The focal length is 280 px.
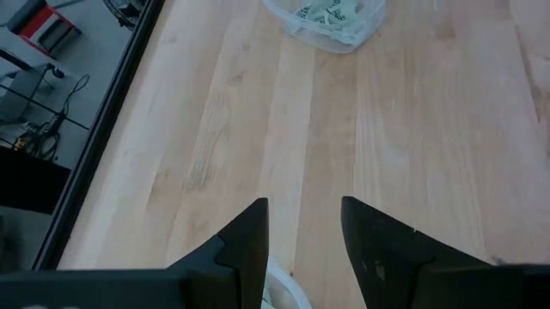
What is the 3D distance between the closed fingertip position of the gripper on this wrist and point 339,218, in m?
0.139

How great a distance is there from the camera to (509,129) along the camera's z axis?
219mm

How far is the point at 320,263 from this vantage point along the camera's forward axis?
229 millimetres

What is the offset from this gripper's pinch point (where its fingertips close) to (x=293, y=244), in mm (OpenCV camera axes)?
(4, 57, 133)

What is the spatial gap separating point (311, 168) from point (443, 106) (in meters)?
0.130

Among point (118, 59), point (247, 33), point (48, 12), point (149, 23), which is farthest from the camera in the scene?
point (48, 12)

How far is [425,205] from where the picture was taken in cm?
21.8

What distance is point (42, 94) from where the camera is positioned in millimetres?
2418

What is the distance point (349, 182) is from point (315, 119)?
77mm

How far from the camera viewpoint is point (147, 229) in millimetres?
307

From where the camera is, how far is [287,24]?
0.357 metres

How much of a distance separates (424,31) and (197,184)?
0.952 feet

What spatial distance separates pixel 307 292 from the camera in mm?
223

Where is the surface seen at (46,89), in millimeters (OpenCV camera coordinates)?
(-2049, -604, 2445)

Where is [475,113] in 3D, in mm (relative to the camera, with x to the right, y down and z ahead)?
(168, -37, 233)

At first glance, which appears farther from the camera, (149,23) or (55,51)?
(55,51)

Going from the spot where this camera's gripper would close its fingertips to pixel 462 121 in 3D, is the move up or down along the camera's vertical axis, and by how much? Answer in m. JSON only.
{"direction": "up", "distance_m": 0.050}

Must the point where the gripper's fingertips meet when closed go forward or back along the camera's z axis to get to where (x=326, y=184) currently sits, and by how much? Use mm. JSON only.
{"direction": "forward", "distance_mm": 145}

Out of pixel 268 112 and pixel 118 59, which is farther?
pixel 118 59

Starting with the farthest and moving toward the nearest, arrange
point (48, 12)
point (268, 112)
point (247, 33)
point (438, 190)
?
point (48, 12) → point (247, 33) → point (268, 112) → point (438, 190)

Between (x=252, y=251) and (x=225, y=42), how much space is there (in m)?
0.379

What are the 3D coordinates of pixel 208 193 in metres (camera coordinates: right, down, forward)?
(-0.074, 0.039, 0.298)

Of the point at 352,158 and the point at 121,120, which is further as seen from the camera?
the point at 121,120

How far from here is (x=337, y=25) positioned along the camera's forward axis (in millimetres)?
309

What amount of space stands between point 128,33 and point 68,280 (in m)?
2.831

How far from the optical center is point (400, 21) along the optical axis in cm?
30.1
